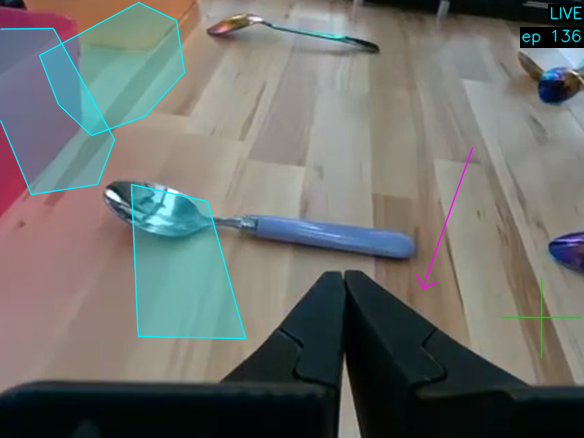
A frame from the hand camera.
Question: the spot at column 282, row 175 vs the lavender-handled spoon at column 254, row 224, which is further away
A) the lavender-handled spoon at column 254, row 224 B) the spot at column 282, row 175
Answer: B) the spot at column 282, row 175

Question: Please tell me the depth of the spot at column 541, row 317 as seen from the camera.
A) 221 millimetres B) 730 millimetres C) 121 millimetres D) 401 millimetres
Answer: A) 221 millimetres

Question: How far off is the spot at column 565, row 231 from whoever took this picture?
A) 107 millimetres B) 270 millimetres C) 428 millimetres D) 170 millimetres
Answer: B) 270 millimetres

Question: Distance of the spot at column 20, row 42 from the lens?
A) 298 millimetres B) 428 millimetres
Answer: A) 298 millimetres

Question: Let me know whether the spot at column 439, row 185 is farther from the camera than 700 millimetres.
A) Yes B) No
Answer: B) No

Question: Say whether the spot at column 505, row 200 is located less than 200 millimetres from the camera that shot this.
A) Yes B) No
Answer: B) No

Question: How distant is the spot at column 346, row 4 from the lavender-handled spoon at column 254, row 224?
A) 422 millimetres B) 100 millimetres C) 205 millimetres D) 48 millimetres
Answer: A) 422 millimetres

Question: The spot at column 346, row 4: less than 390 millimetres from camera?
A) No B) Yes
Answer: A) No

